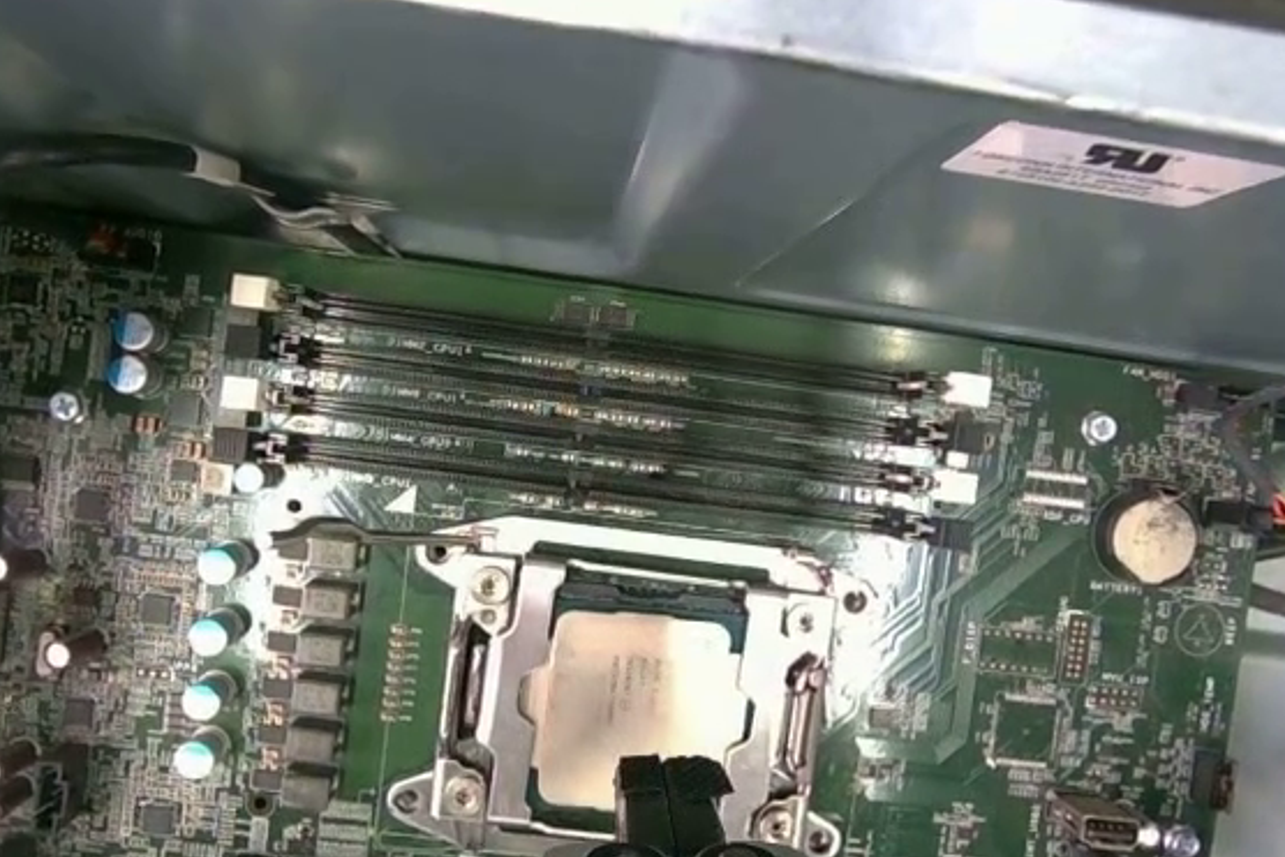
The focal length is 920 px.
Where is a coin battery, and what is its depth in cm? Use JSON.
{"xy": [1145, 537], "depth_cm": 20.6}
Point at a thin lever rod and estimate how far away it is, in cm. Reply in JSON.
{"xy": [370, 541], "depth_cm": 20.0}
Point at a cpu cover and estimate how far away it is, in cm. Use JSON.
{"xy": [479, 657], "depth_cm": 19.8}
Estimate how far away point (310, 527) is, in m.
0.200
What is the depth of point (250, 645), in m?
0.199
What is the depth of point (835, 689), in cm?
20.9
